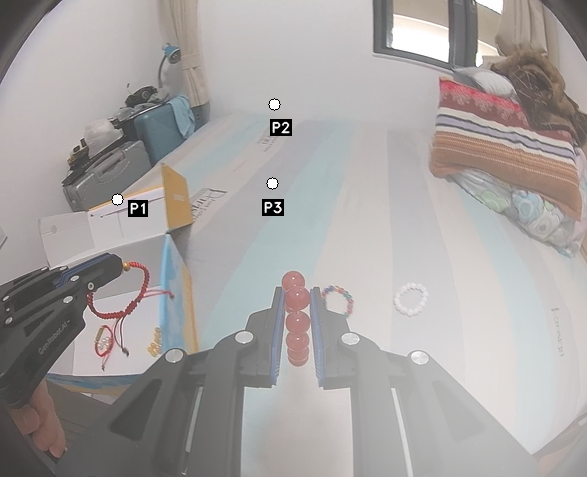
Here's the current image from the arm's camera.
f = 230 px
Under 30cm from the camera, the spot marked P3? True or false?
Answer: False.
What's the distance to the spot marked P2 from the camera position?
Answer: 109.9cm.
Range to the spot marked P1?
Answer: 47.3cm.
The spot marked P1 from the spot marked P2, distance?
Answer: 97.0cm.
